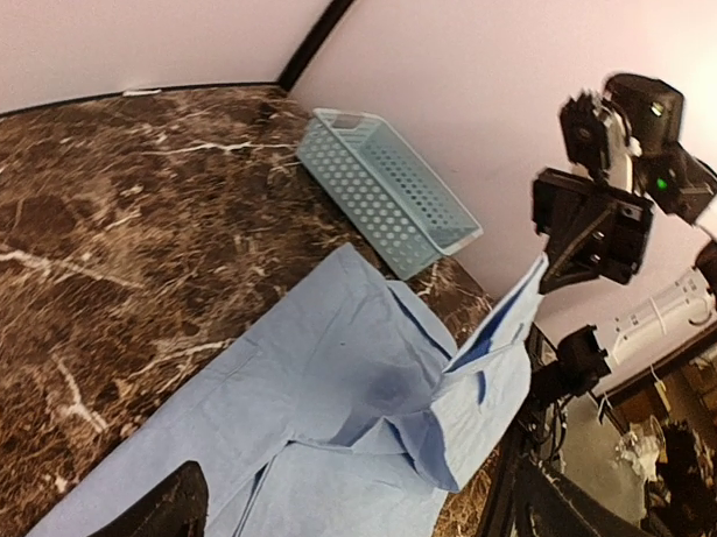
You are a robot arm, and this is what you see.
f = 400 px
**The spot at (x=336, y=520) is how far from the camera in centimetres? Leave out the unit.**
28.1

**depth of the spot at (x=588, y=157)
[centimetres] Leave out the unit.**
23.9

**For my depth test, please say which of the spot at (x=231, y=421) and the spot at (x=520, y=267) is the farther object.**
spot at (x=520, y=267)

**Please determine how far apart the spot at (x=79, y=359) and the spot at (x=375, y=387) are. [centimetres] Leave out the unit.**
27.7

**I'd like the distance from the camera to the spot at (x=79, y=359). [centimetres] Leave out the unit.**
24.8

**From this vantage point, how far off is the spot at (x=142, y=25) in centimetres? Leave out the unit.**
41.1

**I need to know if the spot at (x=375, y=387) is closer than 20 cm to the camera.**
No

